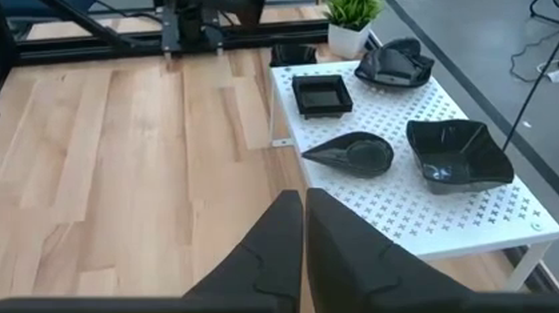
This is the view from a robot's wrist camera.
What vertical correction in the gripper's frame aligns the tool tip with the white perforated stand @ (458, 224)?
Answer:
0.168 metres down
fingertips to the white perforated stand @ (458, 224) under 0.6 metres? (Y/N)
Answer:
Y
